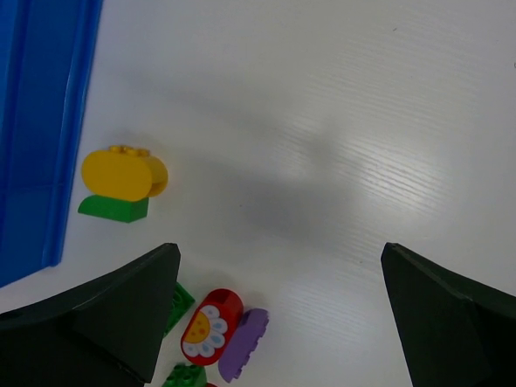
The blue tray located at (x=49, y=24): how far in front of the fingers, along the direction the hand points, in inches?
7.2 in
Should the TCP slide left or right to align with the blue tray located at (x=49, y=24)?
Left
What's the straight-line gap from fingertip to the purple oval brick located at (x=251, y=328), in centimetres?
17.2 cm
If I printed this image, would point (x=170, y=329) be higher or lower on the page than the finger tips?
Lower
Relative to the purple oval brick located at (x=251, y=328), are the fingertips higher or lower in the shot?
Higher
